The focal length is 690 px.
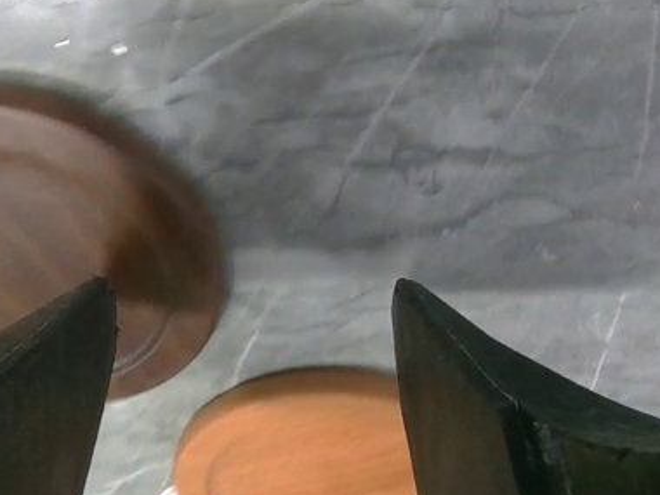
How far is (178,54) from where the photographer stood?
0.12m

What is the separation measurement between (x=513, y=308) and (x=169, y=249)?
0.08 metres

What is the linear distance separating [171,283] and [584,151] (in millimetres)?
91

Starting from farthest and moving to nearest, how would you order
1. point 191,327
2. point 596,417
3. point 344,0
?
point 191,327
point 344,0
point 596,417

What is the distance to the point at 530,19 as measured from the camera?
120mm

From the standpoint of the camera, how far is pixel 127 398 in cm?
18.5

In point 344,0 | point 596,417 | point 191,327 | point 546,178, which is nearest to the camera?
point 596,417

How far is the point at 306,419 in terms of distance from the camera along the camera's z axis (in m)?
0.18

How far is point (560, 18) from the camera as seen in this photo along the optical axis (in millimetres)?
120

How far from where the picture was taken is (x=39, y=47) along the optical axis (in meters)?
0.12

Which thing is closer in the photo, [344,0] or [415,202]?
[344,0]

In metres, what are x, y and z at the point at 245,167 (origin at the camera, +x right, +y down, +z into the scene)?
(-0.017, -0.016, 0.138)

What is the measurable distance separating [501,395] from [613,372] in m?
0.11

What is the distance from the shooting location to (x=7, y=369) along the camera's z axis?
0.298ft

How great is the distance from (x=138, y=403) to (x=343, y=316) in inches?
2.57

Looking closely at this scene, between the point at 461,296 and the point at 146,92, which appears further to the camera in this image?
the point at 461,296

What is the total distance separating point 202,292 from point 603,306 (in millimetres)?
93

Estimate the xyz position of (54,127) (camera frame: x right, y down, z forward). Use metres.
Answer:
(-0.052, -0.023, 0.124)

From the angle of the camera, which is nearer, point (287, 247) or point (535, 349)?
point (287, 247)

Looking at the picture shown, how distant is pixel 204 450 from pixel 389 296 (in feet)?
0.24

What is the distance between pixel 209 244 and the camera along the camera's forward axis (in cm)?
14.8

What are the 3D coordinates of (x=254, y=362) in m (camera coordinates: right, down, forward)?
(-0.020, 0.029, 0.176)

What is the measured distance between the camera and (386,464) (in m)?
0.19
